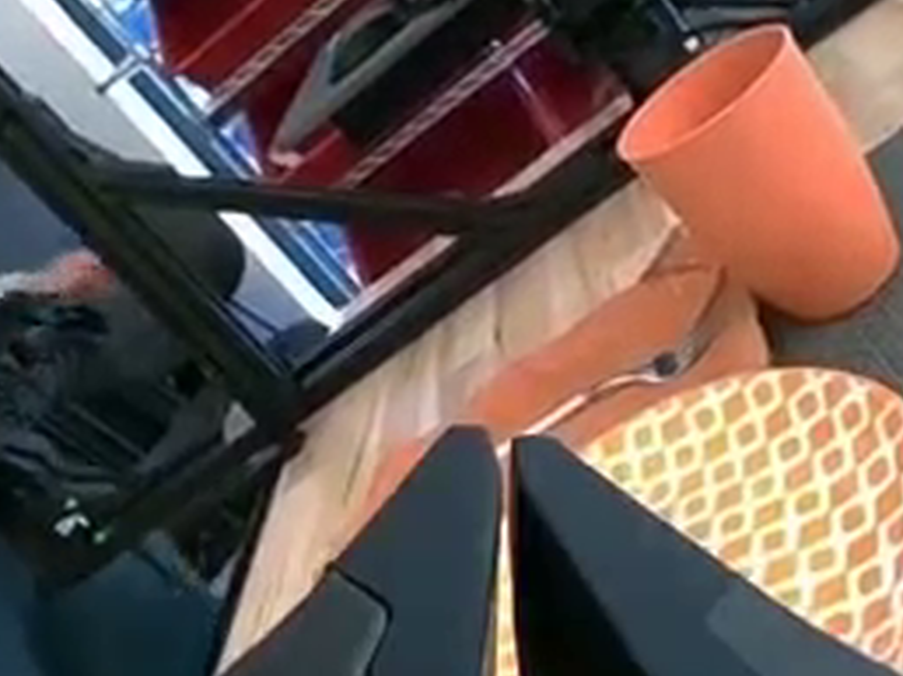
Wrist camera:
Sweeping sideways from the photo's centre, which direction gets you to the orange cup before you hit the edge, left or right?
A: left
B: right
B
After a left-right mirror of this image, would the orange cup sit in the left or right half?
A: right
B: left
B
